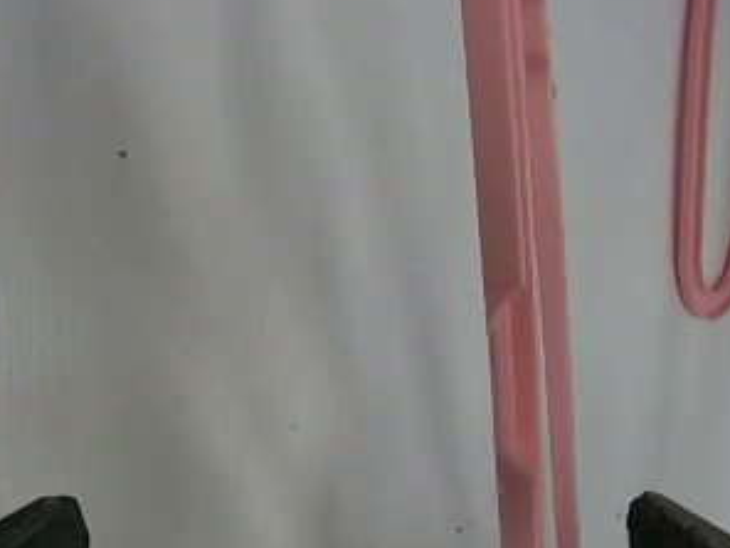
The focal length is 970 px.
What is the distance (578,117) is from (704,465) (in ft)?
0.756

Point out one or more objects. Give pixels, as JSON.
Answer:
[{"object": "hanger", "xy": [526, 420]}]

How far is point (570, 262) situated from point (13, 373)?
27.1cm

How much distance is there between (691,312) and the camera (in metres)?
0.532

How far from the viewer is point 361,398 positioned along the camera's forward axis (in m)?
0.355

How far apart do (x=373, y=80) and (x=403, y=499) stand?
0.158m

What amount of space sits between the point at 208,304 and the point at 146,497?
6.3cm

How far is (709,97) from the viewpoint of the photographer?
0.526 meters

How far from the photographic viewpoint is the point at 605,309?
1.550ft

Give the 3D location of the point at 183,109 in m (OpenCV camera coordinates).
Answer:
(-0.055, -0.049, 0.299)

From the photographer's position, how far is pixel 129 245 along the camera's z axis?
285 mm

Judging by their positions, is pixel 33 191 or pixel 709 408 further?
pixel 709 408

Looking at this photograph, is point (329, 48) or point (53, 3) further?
point (329, 48)

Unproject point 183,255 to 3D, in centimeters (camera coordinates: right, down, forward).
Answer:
(-5.6, -0.5, 29.9)

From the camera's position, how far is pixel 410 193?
1.221 feet

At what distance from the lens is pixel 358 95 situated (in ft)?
1.155

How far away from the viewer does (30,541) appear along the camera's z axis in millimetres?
121

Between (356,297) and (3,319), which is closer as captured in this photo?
(3,319)
